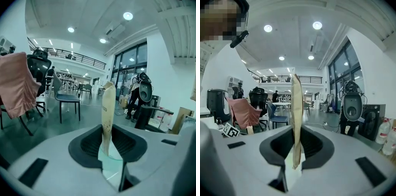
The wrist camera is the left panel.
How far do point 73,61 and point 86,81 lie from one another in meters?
2.462

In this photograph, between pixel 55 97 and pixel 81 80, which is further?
pixel 81 80

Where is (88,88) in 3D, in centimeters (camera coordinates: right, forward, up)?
(-49.7, 289.9, 49.2)

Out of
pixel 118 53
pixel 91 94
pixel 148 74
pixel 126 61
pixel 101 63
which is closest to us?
pixel 148 74

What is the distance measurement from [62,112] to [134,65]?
4.328 metres

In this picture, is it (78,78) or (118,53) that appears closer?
(118,53)

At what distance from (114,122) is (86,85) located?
2194 millimetres

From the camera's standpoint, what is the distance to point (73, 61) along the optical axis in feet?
14.877

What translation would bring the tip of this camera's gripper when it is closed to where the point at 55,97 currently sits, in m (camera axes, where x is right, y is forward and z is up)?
(-0.629, 0.639, 0.052)

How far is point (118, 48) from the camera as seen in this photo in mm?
3897

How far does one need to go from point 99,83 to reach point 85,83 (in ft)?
5.401

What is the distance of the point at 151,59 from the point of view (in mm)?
1755

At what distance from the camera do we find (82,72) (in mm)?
5929

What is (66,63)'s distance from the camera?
14.497 feet

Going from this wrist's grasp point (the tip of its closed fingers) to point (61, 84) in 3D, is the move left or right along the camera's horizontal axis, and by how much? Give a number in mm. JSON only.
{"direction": "left", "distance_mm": 524}

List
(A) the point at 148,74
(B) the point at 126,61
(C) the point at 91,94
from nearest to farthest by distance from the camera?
1. (A) the point at 148,74
2. (C) the point at 91,94
3. (B) the point at 126,61

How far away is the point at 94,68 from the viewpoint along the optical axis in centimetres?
534.9

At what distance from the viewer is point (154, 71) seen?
172.4 centimetres

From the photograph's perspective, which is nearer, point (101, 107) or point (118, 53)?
point (101, 107)

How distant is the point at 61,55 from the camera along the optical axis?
4.341 meters

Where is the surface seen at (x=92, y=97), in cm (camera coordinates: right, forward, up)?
(-38.0, 394.3, 6.5)

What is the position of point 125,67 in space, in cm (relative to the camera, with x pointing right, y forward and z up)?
(196.2, 363.3, 222.4)

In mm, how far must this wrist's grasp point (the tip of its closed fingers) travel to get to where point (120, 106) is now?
2914

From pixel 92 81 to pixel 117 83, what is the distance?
3.240m

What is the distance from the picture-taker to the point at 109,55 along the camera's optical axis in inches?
206.05

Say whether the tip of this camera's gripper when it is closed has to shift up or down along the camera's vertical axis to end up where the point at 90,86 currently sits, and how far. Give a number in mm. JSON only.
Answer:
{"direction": "up", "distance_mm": 663}

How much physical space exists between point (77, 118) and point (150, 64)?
362.0 cm
